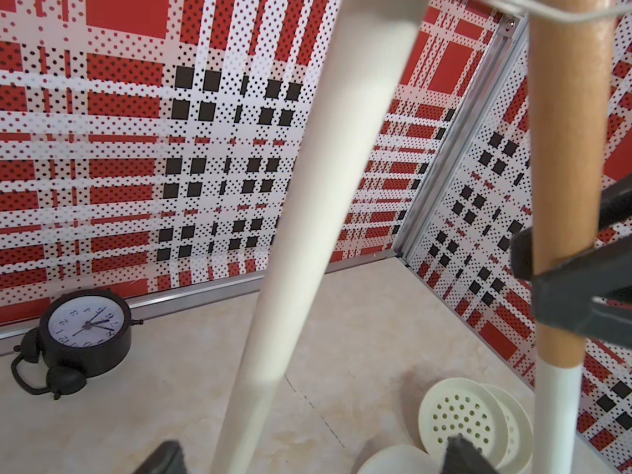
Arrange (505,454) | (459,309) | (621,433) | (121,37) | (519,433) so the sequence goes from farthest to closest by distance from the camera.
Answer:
(459,309) → (621,433) → (519,433) → (505,454) → (121,37)

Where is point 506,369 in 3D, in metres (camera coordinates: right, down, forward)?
(0.310, 0.203, 0.608)

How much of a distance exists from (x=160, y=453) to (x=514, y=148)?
2.310 ft

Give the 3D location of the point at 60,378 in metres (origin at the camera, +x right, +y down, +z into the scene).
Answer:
(-0.256, 0.134, 0.368)

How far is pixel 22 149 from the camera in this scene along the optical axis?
0.350m

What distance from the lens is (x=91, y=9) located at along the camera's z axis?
31.6 cm

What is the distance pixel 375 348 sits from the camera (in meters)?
0.554

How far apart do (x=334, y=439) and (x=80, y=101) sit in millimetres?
423

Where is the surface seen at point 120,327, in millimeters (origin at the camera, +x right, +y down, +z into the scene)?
(-219, 96, 412)

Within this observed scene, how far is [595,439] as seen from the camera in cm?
60.2

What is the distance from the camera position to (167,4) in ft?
1.131

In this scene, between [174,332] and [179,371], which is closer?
[179,371]

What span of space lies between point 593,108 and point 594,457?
624 millimetres

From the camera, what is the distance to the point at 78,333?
393 mm

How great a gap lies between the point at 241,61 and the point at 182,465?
0.404 meters

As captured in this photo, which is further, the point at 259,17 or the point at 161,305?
the point at 161,305

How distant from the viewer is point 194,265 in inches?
22.46

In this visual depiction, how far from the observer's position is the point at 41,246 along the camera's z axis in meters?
0.419

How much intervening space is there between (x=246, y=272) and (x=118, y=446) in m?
0.314

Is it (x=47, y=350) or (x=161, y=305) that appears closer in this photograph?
(x=47, y=350)

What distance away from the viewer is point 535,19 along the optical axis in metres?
0.092

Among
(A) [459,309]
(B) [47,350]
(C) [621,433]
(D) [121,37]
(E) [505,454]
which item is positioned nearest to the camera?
(D) [121,37]

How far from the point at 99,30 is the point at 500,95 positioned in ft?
1.992
